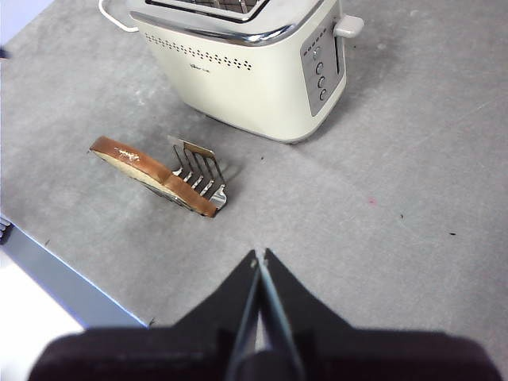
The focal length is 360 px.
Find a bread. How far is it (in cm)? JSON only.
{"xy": [135, 163], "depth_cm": 36.4}
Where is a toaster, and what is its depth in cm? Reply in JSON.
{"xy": [256, 63], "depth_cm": 36.7}
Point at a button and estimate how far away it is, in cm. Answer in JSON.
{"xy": [316, 53], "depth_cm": 38.8}
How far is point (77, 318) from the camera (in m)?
0.445
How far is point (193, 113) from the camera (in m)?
0.574
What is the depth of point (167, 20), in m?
0.401
